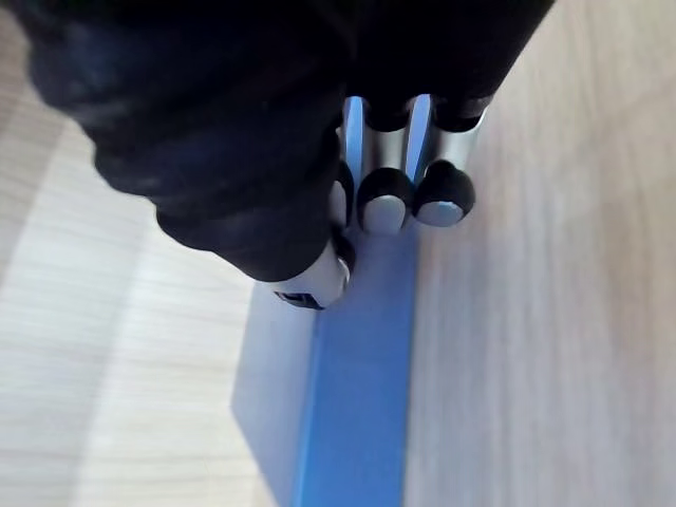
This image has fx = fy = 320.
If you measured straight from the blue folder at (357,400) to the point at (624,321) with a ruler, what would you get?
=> 3.8 inches
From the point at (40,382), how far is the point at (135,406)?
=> 2.9 inches
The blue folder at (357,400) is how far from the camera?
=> 5.5 inches
